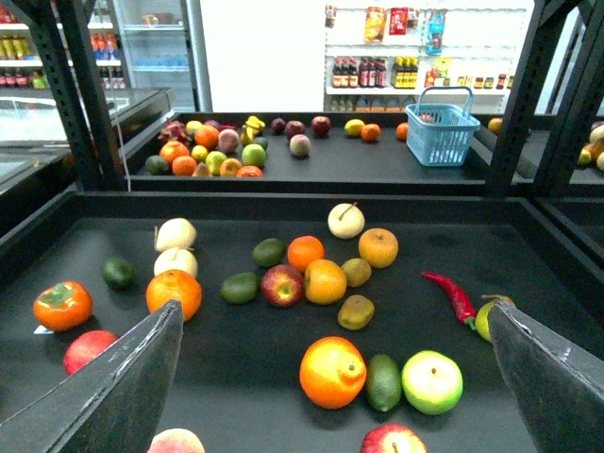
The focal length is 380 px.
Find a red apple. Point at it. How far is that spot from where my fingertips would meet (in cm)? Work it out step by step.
Where the fingertips would meet: pixel (331, 315), depth ≈ 10.0 cm
Red apple: pixel (283, 286), depth ≈ 68.6 cm
Ahead = object depth − fingertip depth = 68.6 − 10.0 = 58.6 cm
Right of the fingertips ≈ -4.2 cm
Down from the fingertips ≈ 7.9 cm
Distance = √(ahead² + right² + down²) = √(58.6² + (-4.2)² + 7.9²) = 59.3 cm
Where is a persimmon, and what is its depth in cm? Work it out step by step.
Pixel: (62, 304)
Opposite edges: (52, 286), (73, 327)
Size in pixels = √((73 − 52)² + (327 − 286)²) = 46 px
True size ≈ 8.2 cm
Distance from the camera = focal length × true size / size in pixels = 380 × 8.2 / 46 = 67.7 cm
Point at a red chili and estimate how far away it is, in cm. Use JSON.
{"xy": [451, 292], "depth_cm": 72.9}
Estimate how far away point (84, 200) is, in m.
1.016
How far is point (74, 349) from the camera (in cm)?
53.5
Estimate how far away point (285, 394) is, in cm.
56.2
